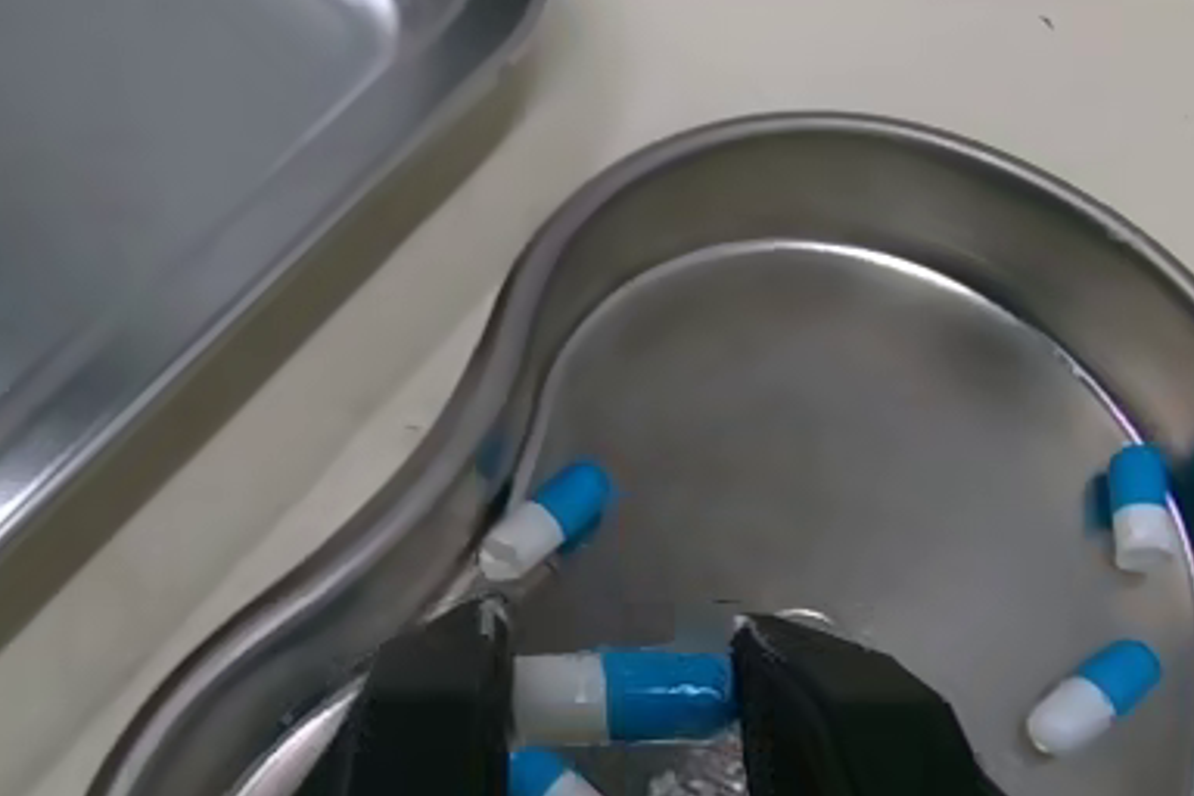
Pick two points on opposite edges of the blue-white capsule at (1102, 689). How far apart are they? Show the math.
Real span ≈ 1.9 cm
Opposite edges: (1036, 747), (1149, 650)
Span in the image = sqrt((1149 - 1036)^2 + (747 - 650)^2) = 149 px
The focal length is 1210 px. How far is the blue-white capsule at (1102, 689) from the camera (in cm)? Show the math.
Depth = focal length * real span / span in the image = 1210 * 1.9 / 149 = 15.4 cm
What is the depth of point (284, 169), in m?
0.165
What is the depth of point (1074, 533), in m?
0.170
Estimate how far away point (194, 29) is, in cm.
20.9
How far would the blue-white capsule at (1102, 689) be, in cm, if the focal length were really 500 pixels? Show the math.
Depth = focal length * real span / span in the image = 500 * 1.9 / 149 = 6.4 cm
